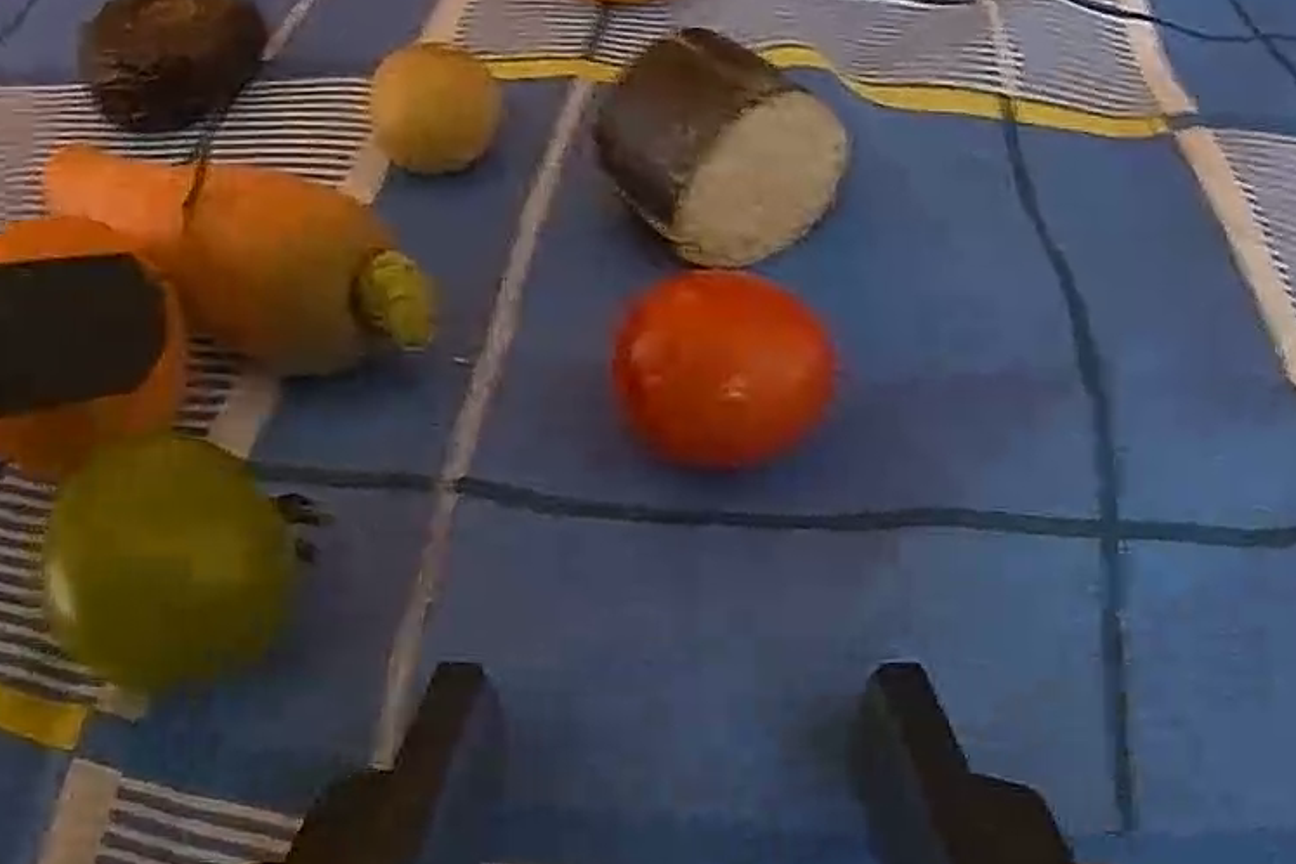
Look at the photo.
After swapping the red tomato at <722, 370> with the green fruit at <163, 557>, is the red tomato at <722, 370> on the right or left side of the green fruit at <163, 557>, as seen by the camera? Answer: left
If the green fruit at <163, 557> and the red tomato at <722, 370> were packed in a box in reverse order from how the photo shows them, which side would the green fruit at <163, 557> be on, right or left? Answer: right
